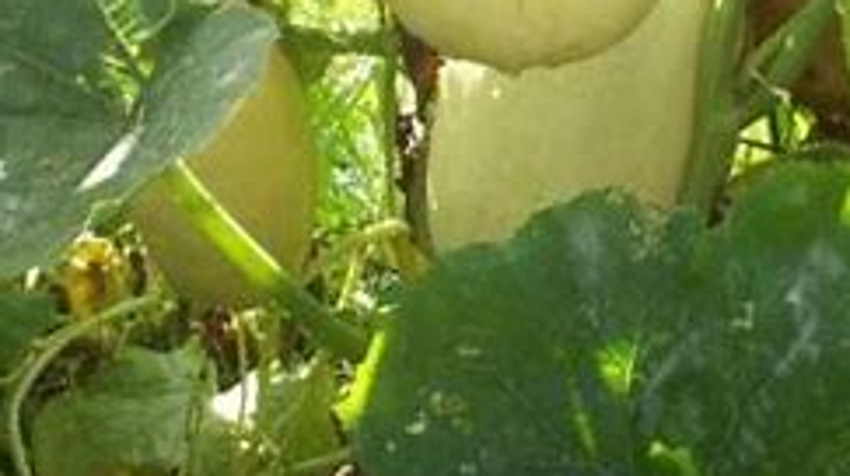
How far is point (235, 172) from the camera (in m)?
1.145
